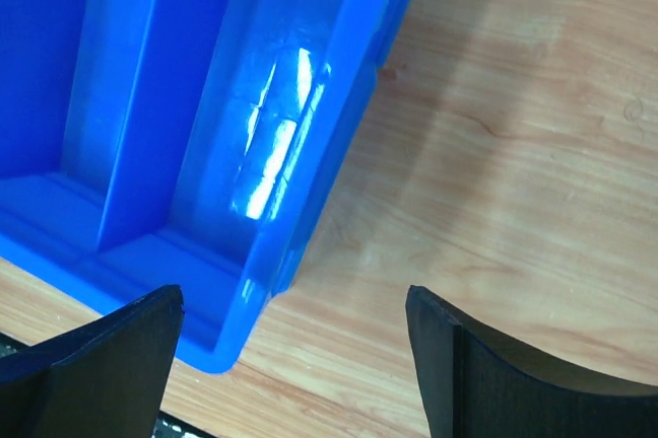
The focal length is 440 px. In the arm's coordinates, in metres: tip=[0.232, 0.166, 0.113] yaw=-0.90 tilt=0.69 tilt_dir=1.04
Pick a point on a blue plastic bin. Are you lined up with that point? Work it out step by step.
Blue plastic bin: at (135, 171)
Spot straight below the gripper: (350, 236)
Offset right in the image ≈ -0.102 m
Offset up in the image ≈ 0.036 m
Image right, in the arm's axes = (cos(yaw), sin(yaw)) = (cos(-0.90), sin(-0.90)) = (0.622, -0.783)
Image up, in the arm's axes = (-sin(yaw), cos(yaw)) = (0.783, 0.622)
Move = offset right * image right + offset up * image up = -0.102 * (0.622, -0.783) + 0.036 * (0.783, 0.622) = (-0.035, 0.102) m
Goal = tip + move = (0.232, 0.166) + (-0.035, 0.102) = (0.197, 0.268) m
Length of the move = sqrt((-0.035)^2 + 0.102^2) = 0.108 m
Lined up (within 0.02 m)? 0.108 >= 0.02, so no
